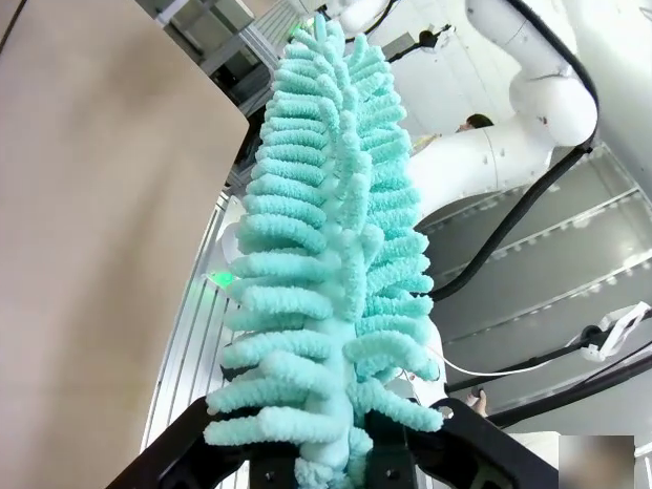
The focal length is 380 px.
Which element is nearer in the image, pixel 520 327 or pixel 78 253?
pixel 78 253

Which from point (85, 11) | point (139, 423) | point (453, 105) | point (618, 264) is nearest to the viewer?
point (139, 423)

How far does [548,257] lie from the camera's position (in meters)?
2.354

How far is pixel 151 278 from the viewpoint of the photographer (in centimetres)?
44.4

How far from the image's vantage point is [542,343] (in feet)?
6.856

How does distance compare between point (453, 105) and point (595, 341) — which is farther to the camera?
point (453, 105)

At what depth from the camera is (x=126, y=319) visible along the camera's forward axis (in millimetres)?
385

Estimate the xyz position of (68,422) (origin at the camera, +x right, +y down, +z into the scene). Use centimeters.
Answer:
(-24.1, 16.1, 26.7)

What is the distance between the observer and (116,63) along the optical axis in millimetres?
545

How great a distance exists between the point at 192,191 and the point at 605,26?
2696mm

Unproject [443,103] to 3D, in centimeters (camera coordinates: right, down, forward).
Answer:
(110.0, -134.4, 330.0)

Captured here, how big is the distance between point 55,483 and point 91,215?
307 millimetres

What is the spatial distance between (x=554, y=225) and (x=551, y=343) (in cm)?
90.3

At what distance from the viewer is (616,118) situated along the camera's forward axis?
218.8 centimetres

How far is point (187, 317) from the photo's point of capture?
63.0cm

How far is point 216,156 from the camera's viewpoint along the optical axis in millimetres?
696

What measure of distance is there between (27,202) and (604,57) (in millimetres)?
3085

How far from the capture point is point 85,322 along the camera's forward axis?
337 millimetres

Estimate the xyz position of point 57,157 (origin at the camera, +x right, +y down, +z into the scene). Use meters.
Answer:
(-0.335, -0.113, 0.383)

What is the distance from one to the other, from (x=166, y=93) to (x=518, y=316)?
94.69 inches

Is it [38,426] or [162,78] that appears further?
[162,78]

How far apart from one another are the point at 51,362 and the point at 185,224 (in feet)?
0.990

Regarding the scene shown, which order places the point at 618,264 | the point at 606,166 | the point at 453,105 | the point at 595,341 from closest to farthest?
the point at 595,341
the point at 618,264
the point at 606,166
the point at 453,105
